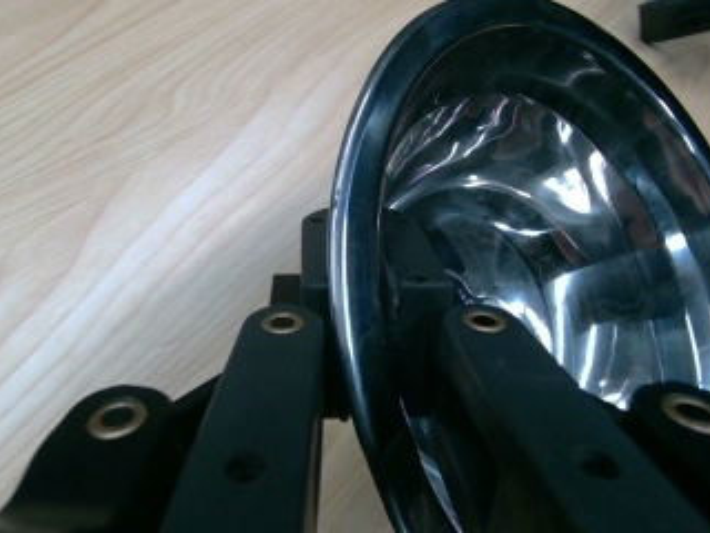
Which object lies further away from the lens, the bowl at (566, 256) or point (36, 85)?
Point (36, 85).

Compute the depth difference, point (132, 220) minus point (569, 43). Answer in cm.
6.0 cm.

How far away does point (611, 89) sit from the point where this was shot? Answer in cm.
14.5 cm.

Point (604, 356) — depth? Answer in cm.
15.7 cm.

